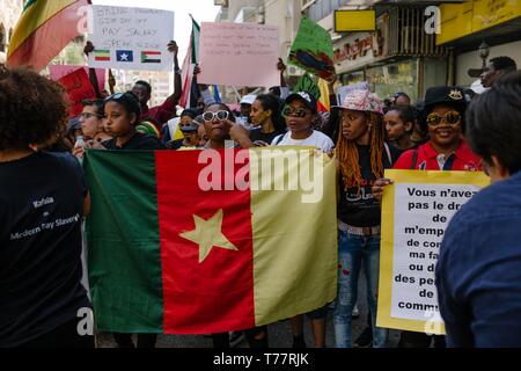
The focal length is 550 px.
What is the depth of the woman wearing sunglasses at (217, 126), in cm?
416.0
